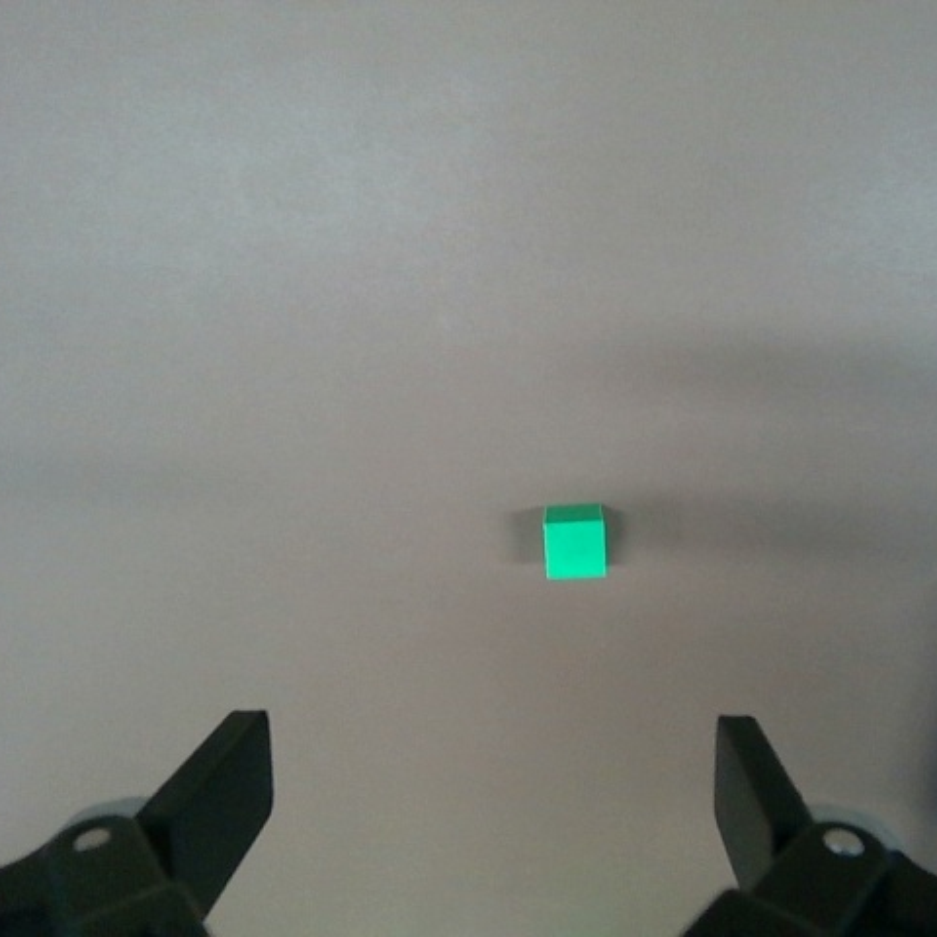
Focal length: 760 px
Is the green cube located at (572,526) less than 100 mm away from the gripper tips or not?
(A) No
(B) Yes
(A) No
